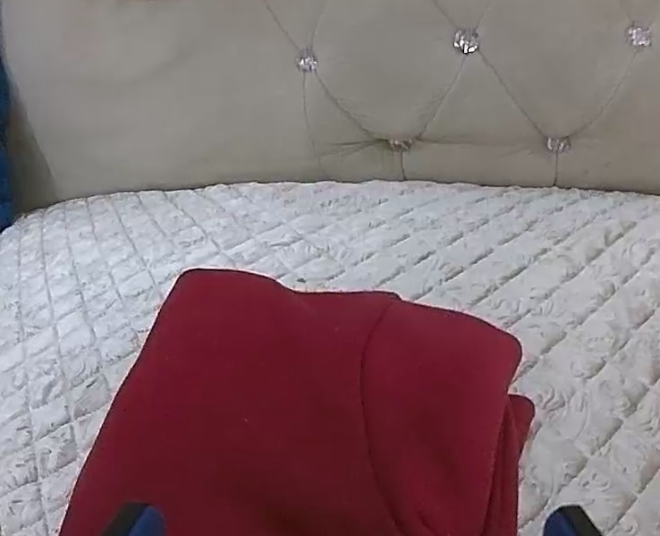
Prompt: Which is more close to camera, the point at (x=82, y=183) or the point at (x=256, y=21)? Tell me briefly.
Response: Going with the point at (x=256, y=21).

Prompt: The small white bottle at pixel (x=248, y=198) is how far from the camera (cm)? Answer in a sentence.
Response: I don't see a small white bottle.

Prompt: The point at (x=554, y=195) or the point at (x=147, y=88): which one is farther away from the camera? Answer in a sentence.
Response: The point at (x=147, y=88) is farther.

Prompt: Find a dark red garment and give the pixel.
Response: (x=303, y=520)

